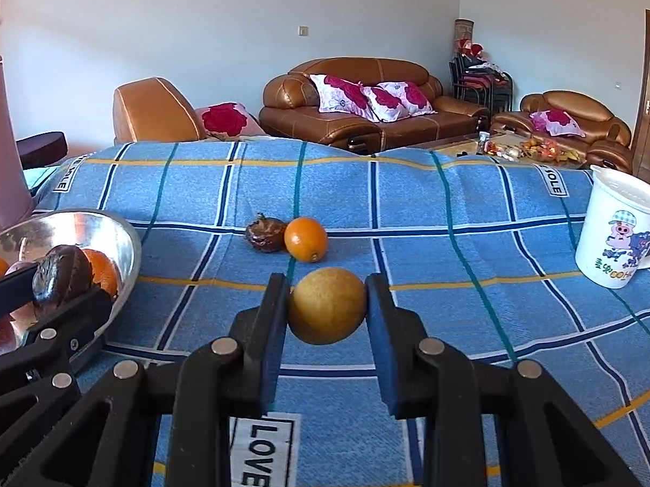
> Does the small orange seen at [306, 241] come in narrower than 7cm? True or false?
true
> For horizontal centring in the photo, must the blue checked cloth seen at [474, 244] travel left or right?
left
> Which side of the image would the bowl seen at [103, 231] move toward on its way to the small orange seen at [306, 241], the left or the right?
right
